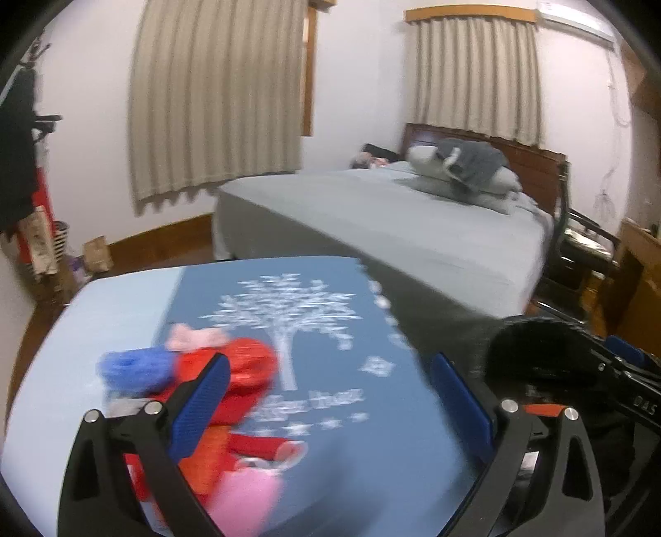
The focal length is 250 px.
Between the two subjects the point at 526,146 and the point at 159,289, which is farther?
the point at 526,146

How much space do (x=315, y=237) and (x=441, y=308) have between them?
0.476 meters

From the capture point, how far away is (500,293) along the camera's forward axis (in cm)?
48.1

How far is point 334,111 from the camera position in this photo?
2.307 m

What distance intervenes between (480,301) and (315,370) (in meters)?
0.410

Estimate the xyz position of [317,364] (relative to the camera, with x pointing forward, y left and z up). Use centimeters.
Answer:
(26.2, 1.4, -9.0)

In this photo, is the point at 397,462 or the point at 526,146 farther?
the point at 526,146

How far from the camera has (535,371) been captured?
314mm

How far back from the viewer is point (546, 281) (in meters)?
1.422

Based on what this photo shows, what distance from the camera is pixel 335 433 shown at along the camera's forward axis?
7.57 inches

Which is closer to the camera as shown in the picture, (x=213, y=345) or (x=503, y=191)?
(x=213, y=345)

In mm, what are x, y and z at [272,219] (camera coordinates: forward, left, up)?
(1033, 244, 262)

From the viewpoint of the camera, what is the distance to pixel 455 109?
6.135ft

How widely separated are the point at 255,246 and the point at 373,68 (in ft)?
9.285

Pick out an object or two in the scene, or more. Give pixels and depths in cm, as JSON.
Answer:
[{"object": "desk", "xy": [124, 298], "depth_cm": 32.9}, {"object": "pink scrap", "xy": [194, 337], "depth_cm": 22.9}]

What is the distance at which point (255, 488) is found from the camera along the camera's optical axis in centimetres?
12.4

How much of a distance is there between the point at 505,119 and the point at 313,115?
190.3cm

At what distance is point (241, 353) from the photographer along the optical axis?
192 mm
